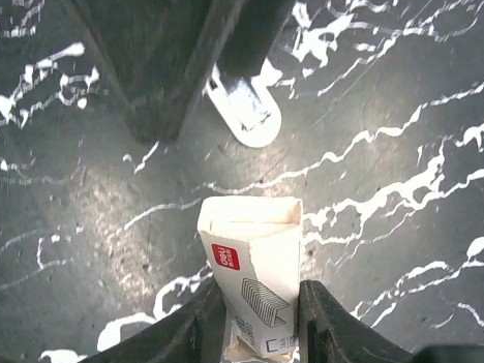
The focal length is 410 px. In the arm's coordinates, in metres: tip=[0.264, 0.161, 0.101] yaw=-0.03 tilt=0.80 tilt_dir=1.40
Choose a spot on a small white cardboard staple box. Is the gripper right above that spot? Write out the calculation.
Small white cardboard staple box: at (248, 233)
Where the gripper would land: (263, 287)
Gap right in the picture ≈ -0.008 m
Gap up in the picture ≈ 0.022 m
Picture right, in the arm's axes = (cos(yaw), sin(yaw)) = (cos(-0.03), sin(-0.03)) = (1.000, -0.030)
Picture up, in the arm's axes = (-sin(yaw), cos(yaw)) = (0.030, 1.000)
Move = gap right × picture right + gap up × picture up = -0.008 × (1.000, -0.030) + 0.022 × (0.030, 1.000) = (-0.007, 0.022) m
Target = tip + move = (0.264, 0.161) + (-0.007, 0.022) = (0.257, 0.183) m
Length of the move = √((-0.007)² + 0.022²) = 0.023 m
Lined up (within 0.02 m)? 0.023 ≥ 0.02, so no
